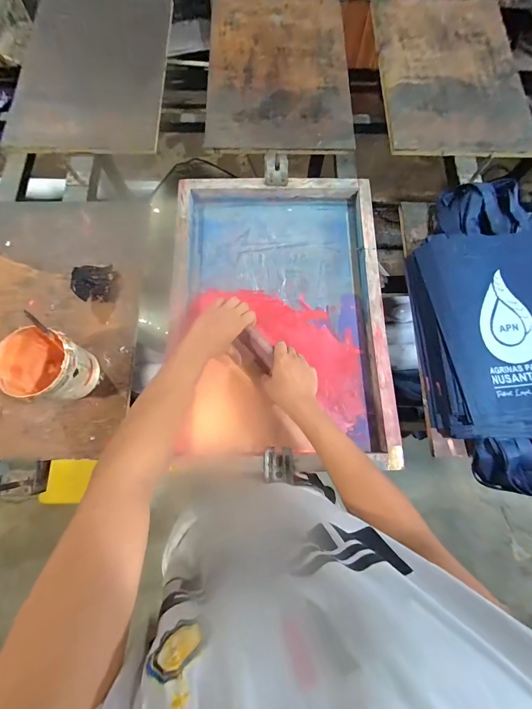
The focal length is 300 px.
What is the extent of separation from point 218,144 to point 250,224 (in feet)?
0.932

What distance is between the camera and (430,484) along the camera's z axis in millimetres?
1480

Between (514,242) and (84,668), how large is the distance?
0.971 metres

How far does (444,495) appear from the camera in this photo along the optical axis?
1466 millimetres

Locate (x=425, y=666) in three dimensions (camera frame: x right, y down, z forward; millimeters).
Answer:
(103, 202, 196)

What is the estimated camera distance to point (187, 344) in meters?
0.479

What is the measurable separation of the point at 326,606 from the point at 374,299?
0.552 m

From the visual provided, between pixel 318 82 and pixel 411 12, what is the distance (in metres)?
0.420

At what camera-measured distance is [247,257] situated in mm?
715

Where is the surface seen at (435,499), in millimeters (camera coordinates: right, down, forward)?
(825, 709, 1475)

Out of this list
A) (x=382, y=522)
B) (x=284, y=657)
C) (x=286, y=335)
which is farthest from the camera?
(x=286, y=335)

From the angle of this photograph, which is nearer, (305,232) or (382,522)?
(382,522)

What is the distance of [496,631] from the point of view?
0.766 feet

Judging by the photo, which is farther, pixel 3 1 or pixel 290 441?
pixel 3 1

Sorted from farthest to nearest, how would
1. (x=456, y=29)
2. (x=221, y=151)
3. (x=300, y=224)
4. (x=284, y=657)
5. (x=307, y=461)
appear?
(x=456, y=29), (x=221, y=151), (x=300, y=224), (x=307, y=461), (x=284, y=657)

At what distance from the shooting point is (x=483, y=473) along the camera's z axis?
23.34 inches

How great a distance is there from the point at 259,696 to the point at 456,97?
1249mm

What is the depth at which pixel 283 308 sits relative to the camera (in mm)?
678

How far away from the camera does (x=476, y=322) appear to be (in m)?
0.654

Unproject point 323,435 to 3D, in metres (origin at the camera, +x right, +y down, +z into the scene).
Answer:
(0.088, 0.122, 0.459)

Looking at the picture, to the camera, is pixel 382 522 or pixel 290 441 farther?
pixel 290 441

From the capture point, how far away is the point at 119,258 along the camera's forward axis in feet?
2.429

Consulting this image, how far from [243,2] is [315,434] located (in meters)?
1.348
